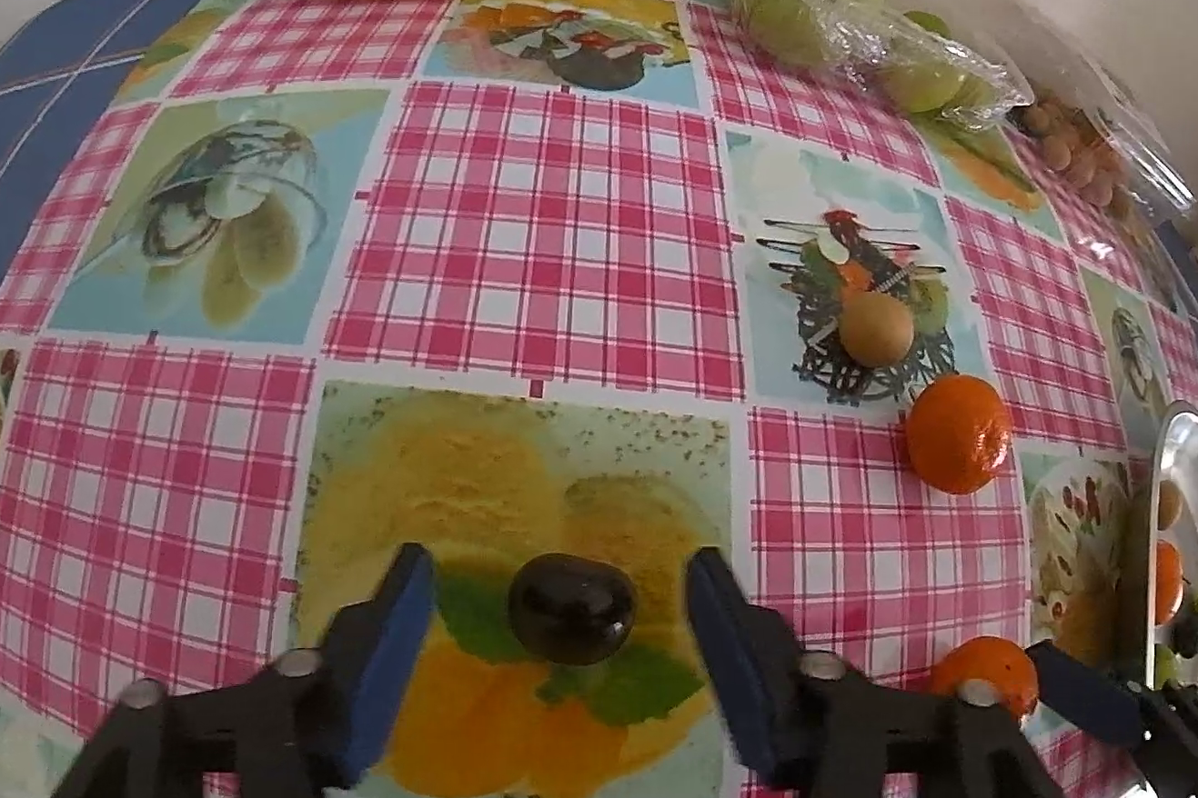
Query: Which side of the kiwi needs a block so the dark cherry at column 570, row 610 can't slide sideways into it, left or right, from the camera's view?
Result: left
Query: To push the kiwi away from the dark cherry at column 570, row 610, should I put my hand on the left or right side of the kiwi, as seen from the camera?
Result: left
Query: To find the tangerine at column 960, row 434 in a copy of this photo rotated 180 degrees, should you look on the left or right?
Result: left
Query: If each half of the frame held a separate inventory, which half's inventory, left or right, would contain the tangerine at column 960, row 434?
Result: right
